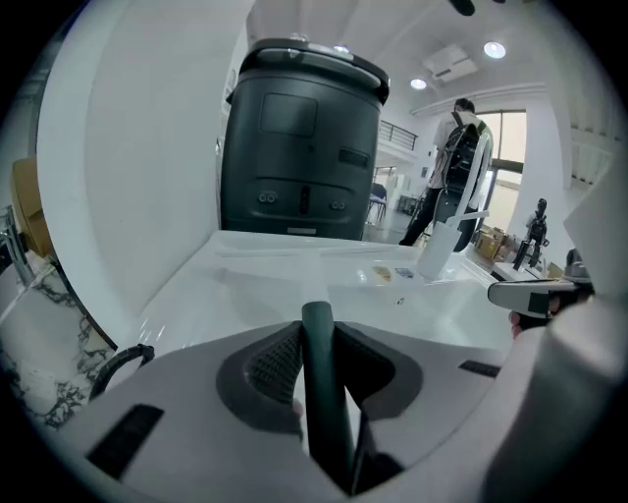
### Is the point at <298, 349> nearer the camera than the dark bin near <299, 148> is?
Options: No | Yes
Yes

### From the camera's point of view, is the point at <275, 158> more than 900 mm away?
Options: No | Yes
No

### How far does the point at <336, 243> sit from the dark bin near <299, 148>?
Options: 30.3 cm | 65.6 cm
30.3 cm

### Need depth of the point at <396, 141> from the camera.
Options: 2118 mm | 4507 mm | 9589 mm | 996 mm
4507 mm

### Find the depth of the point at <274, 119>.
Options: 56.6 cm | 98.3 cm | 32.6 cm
32.6 cm

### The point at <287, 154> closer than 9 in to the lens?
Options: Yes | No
No

